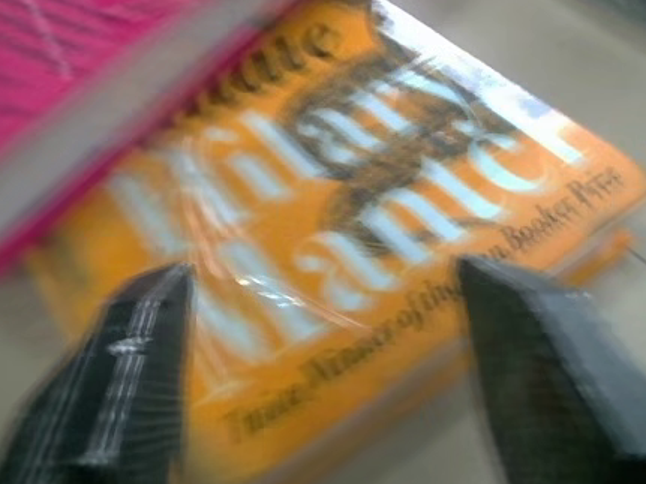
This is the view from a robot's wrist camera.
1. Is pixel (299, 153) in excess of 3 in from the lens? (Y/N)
Y
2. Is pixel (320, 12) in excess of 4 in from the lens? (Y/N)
Y
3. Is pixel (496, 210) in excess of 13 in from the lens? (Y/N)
N
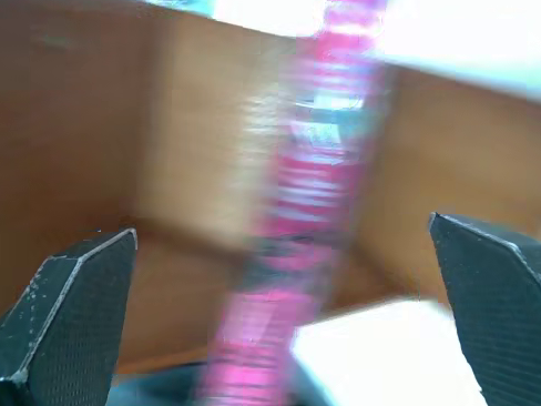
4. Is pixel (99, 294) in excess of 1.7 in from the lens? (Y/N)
Y
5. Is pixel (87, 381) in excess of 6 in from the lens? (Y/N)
N
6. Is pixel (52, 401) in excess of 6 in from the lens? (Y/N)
N
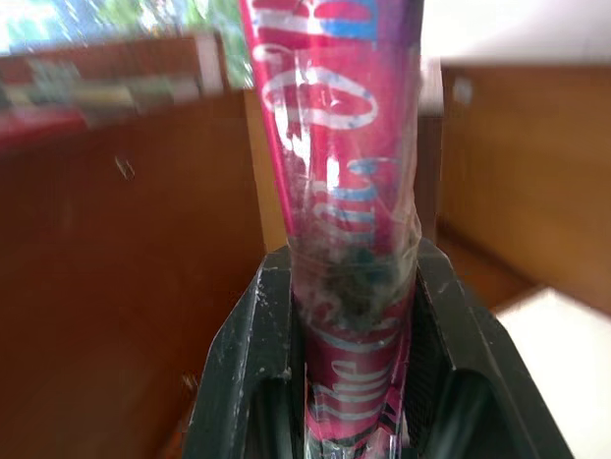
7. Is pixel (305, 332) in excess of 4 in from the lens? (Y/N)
N
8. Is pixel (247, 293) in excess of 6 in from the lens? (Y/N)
N
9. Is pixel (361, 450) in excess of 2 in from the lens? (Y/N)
Y
